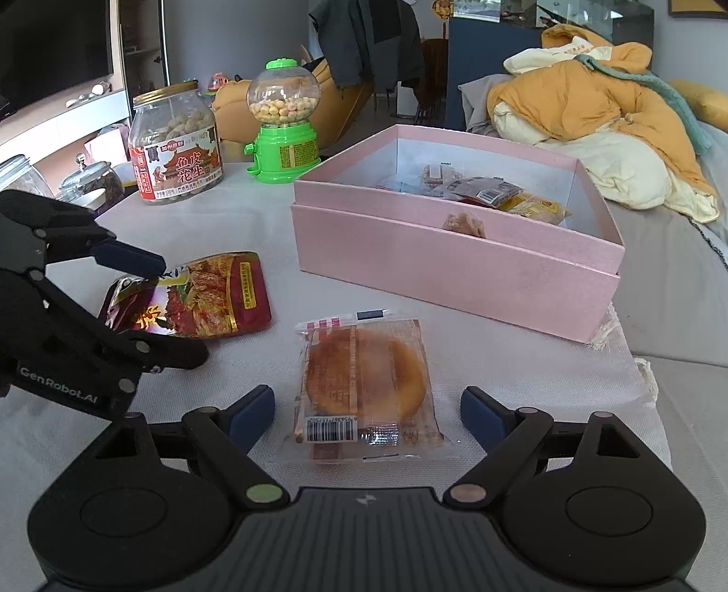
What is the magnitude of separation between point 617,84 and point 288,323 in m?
1.111

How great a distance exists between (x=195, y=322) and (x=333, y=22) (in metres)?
1.340

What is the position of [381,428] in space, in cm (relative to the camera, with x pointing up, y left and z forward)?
(-4.6, -0.6, 11.4)

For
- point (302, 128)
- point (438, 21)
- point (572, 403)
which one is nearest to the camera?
point (572, 403)

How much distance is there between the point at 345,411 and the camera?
0.118m

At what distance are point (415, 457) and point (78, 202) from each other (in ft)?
2.119

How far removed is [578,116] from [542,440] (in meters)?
0.893

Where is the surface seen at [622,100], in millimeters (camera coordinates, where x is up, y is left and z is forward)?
(580, -748, 672)

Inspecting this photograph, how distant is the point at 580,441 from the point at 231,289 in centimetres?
19.4

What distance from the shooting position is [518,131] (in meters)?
0.822

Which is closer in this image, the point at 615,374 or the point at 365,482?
the point at 365,482

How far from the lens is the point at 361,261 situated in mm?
213

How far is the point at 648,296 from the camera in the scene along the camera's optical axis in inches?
13.80

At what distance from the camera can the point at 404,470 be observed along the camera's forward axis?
0.124 metres

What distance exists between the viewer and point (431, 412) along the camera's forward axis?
0.398 ft

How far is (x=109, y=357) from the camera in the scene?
0.362ft

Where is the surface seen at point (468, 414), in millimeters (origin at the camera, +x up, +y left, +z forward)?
(-45, -40, 122)

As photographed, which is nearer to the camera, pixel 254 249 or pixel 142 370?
pixel 142 370

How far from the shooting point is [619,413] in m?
0.138

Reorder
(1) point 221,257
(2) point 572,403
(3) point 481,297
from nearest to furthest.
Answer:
1. (2) point 572,403
2. (3) point 481,297
3. (1) point 221,257

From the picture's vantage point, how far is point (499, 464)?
0.062 meters

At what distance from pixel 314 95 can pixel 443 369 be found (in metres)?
0.333
